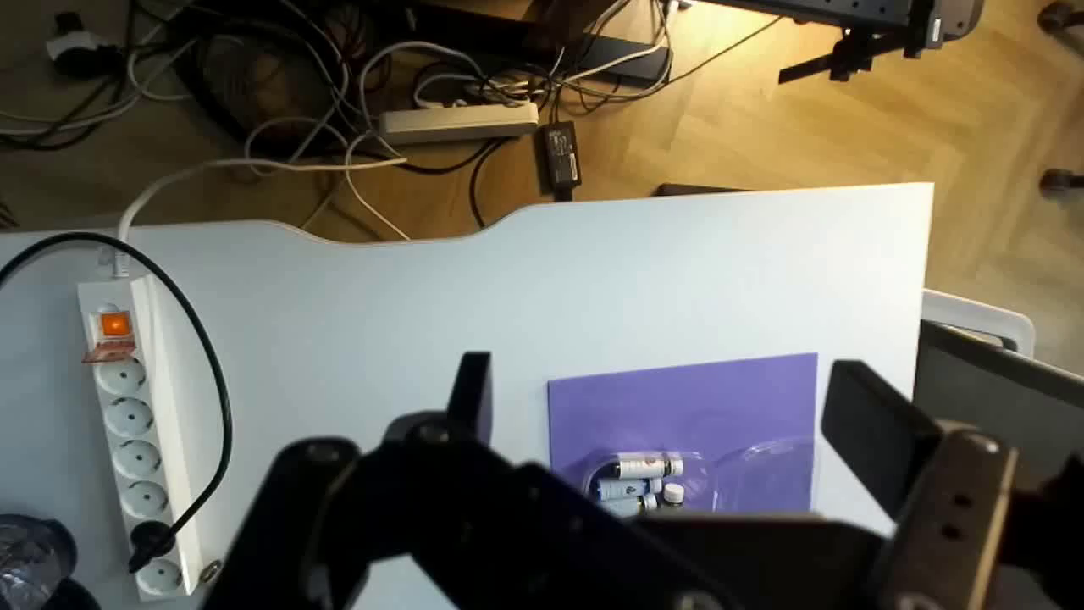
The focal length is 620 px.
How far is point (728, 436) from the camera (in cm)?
73.5
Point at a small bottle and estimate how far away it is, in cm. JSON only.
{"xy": [671, 492], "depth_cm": 70.5}
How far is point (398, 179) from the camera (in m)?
1.439
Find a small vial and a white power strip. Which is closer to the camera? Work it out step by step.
Small vial: pixel (611, 488), depth ≈ 69.8 cm
White power strip: pixel (487, 121), depth ≈ 136.6 cm
Comparison: 69.8 < 136.6
Answer: small vial
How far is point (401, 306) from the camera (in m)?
0.628
